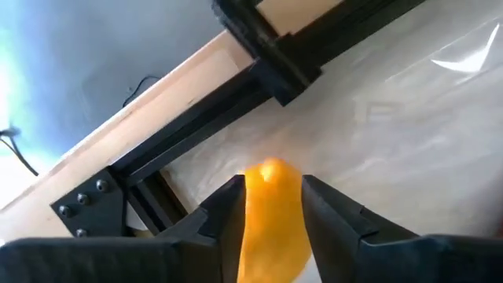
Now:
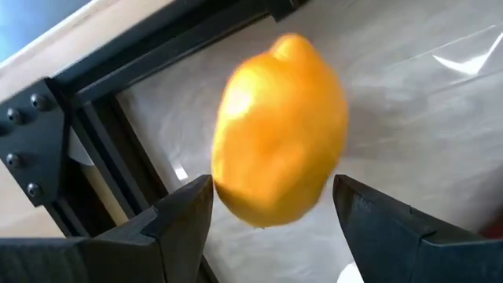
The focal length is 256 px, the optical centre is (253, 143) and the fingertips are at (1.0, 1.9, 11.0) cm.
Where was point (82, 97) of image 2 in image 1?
[135, 177]
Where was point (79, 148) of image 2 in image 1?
[135, 217]
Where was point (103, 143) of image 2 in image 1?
[154, 210]
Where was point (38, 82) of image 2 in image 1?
[102, 170]
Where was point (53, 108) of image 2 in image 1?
[114, 189]
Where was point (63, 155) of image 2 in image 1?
[123, 225]
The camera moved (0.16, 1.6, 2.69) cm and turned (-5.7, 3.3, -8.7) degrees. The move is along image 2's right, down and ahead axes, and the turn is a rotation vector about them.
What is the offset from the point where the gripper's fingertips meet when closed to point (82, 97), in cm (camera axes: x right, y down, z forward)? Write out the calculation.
Same point in image 1: (135, 177)
Lens distortion: small
With the camera's turn undone = (135, 177) rotated by (5.7, -3.3, 8.7) degrees = (115, 132)
Shift in y = 132 - 97 = 35 px
Pixels from centre = 132 - 143 = -11 px
Depth = (focal length × move down - pixels from centre × move ahead) / shift = (256 × 1.6 - (-11) × 2.69) / 35 = (409.6 - (-29.59)) / 35 = 439.19 / 35 = 12.5 cm
Right of the camera = (x - centre x) × depth / focal length = (82 - 253) × 12.5 / 256 = -8.3 cm
Down from the camera = (y - centre y) × depth / focal length = (97 - 143) × 12.5 / 256 = -2.2 cm
From the fingertips = (right, down, depth) - fingertips = (-8.3, -2.2, 12.5) - (1.0, 1.9, 11.0) = (-9.3, -4.1, 1.5) cm
If I closed now, would that point be between the fingertips? no
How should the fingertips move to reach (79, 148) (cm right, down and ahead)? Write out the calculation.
Same point in image 1: (135, 217)
Lens distortion: small
With the camera's turn undone = (135, 217) rotated by (5.7, -3.3, 8.7) degrees = (111, 172)
Shift in x = 111 - 79 = 32 px
Pixels from centre = 111 - 253 = -142 px
Depth = (focal length × move right - pixels from centre × move ahead) / shift = (256 × 0.16 - (-142) × 2.69) / 32 = (40.96 - (-381.98)) / 32 = 422.94 / 32 = 13.2 cm
Right of the camera = (x - centre x) × depth / focal length = (79 - 253) × 13.2 / 256 = -9.0 cm
Down from the camera = (y - centre y) × depth / focal length = (148 - 143) × 13.2 / 256 = 0.3 cm
From the fingertips = (right, down, depth) - fingertips = (-9.0, 0.3, 13.2) - (1.0, 1.9, 11.0) = (-10.0, -1.6, 2.2) cm
If I closed now, would that point be between the fingertips? no
